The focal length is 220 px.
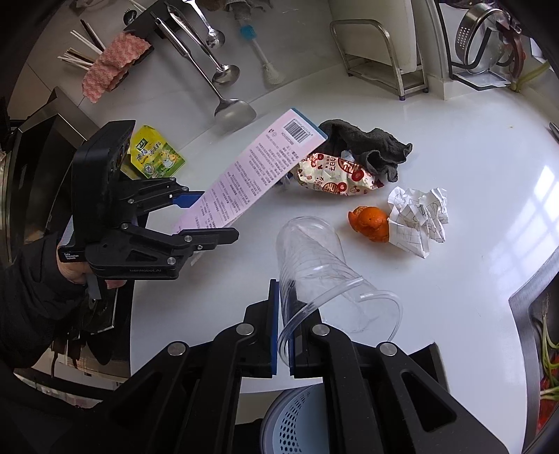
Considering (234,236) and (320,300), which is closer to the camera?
(320,300)

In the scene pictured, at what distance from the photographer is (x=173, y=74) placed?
0.364m

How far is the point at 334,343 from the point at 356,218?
16.3 cm

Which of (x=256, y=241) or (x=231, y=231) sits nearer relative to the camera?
(x=231, y=231)

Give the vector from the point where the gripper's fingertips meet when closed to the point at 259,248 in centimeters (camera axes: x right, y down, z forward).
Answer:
(-2.9, -2.3, 15.2)

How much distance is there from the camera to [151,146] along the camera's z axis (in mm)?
493

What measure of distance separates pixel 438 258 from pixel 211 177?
0.434m

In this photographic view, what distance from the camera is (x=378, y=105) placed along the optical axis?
0.319 meters

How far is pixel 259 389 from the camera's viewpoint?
0.189 m

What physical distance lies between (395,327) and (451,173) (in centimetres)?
20.3

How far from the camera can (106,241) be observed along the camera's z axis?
0.438 feet

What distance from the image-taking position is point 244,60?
380mm

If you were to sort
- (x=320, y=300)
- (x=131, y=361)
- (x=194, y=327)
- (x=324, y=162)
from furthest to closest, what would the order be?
(x=131, y=361)
(x=194, y=327)
(x=324, y=162)
(x=320, y=300)

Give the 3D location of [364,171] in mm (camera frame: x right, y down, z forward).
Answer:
(95, -75, 223)

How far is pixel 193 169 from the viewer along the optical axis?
0.507 m

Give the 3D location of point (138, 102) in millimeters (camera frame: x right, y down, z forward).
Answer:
(-375, -359, 388)

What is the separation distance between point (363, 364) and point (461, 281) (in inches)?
6.55

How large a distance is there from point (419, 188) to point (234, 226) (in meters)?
0.265

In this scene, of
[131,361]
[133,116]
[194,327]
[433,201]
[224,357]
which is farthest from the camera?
[133,116]

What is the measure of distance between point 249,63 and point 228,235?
0.465 metres

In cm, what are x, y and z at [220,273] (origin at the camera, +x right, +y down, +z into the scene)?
(-8.4, 5.0, 29.0)

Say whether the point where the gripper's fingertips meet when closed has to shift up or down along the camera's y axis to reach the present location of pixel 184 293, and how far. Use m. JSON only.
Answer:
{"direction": "down", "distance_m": 0.051}

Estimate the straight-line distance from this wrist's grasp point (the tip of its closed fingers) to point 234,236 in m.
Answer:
0.090

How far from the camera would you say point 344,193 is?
0.242 meters

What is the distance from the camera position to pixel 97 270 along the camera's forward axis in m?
0.121

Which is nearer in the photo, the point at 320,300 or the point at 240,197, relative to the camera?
the point at 320,300

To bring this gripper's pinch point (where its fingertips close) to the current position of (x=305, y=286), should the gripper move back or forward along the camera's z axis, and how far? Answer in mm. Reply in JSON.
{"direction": "back", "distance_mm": 19}
